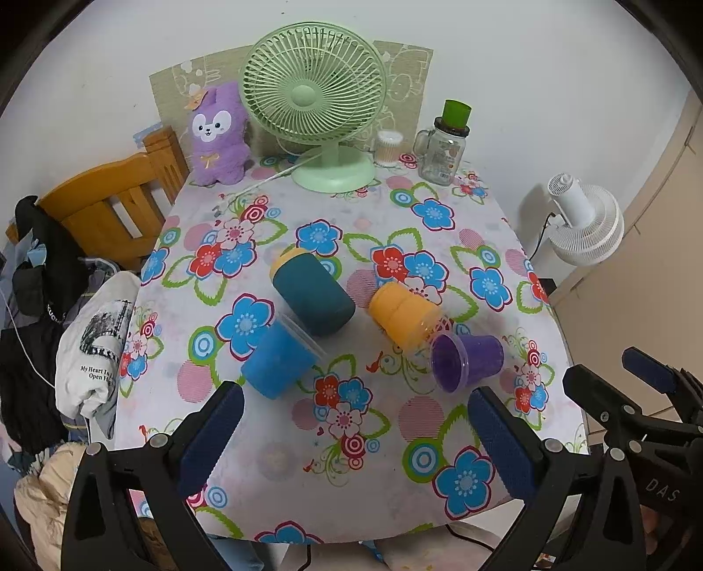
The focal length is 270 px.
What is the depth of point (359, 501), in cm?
24.7
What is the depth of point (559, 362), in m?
0.34
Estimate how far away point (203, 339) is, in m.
0.33
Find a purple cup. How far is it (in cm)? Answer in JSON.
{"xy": [474, 363], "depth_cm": 26.8}
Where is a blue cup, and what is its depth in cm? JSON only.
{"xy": [284, 353], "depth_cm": 26.7}
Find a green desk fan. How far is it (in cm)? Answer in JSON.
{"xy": [313, 80], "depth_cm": 25.6}
